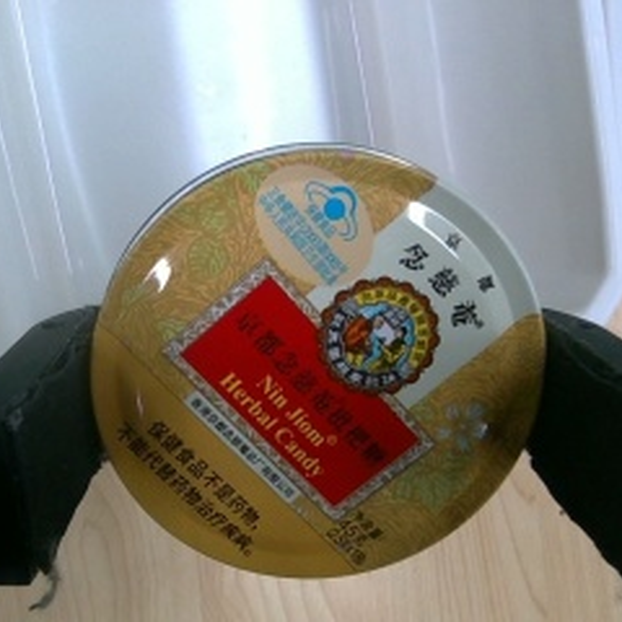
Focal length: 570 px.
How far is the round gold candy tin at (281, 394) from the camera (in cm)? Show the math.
Actual size ≈ 6.6 cm
Endpoints: (157, 520), (468, 208)
Size in pixels = sqrt((468 - 157)^2 + (520 - 208)^2) = 441 px
Depth = focal length * actual size / size in pixels = 570 * 6.6 / 441 = 8.5 cm
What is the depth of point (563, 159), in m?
0.255
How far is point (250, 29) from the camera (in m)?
0.254
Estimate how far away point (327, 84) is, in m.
0.262
